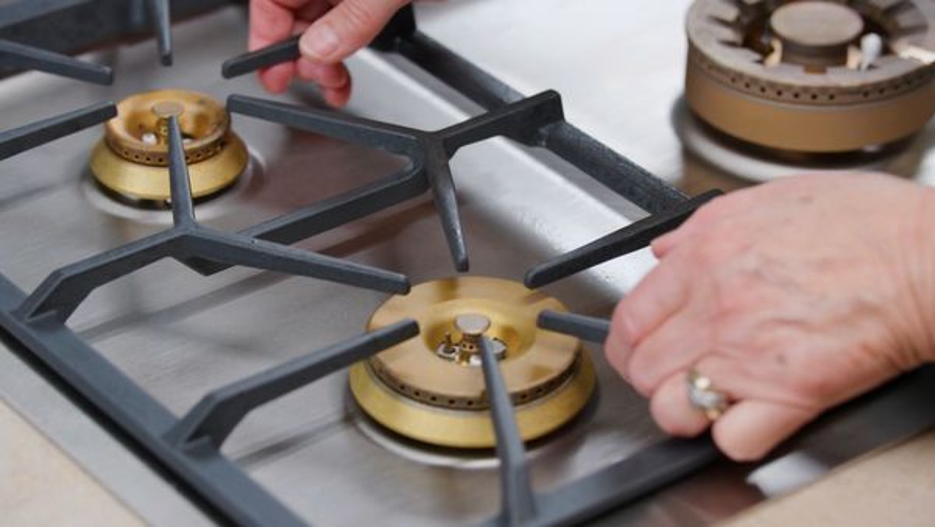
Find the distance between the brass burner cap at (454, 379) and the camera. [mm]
roughly 816 mm
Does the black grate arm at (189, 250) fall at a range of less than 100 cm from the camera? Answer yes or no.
yes
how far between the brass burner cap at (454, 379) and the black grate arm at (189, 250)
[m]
roughly 0.105 m
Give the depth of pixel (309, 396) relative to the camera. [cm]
roughly 83.8 cm
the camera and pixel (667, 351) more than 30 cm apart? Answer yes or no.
yes
